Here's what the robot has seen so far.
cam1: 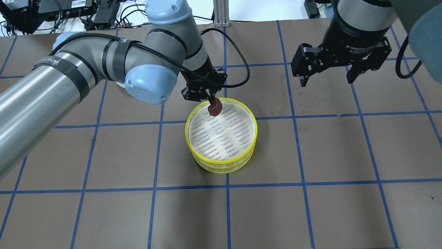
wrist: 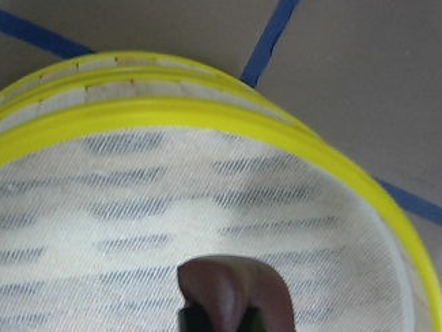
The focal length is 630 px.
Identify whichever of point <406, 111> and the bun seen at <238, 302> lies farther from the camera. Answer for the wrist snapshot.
point <406, 111>
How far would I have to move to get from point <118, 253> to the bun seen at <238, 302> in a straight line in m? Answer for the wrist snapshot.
It comes to 0.103 m.
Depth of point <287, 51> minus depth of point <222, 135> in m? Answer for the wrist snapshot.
Point <287, 51> is farther by 0.085 m.
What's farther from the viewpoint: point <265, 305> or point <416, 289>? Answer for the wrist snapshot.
Point <416, 289>.
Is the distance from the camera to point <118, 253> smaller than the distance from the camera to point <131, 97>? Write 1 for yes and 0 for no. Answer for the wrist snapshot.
0
